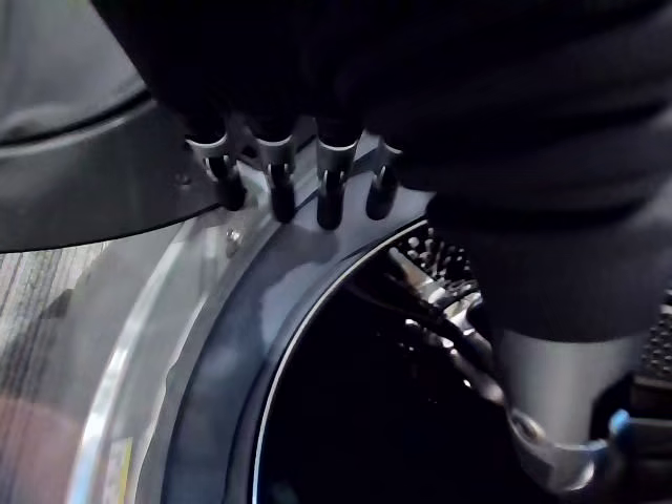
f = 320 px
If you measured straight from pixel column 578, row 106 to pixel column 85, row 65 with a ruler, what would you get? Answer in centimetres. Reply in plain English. The distance of pixel column 578, row 106 from pixel column 85, row 65 is about 22.7 centimetres.
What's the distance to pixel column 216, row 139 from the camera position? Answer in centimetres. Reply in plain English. The camera is separated from pixel column 216, row 139 by 10.6 centimetres.
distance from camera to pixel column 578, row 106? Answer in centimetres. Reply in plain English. The distance from the camera to pixel column 578, row 106 is 4.6 centimetres.
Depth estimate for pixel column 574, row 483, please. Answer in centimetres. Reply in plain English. Seen from the camera, pixel column 574, row 483 lies at a depth of 8.5 centimetres.
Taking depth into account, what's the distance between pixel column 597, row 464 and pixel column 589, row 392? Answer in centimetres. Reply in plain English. The distance of pixel column 597, row 464 from pixel column 589, row 392 is about 2.8 centimetres.
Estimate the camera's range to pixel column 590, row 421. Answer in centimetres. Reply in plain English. From the viewpoint of this photo, pixel column 590, row 421 is 7.8 centimetres away.
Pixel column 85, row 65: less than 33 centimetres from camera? Yes.
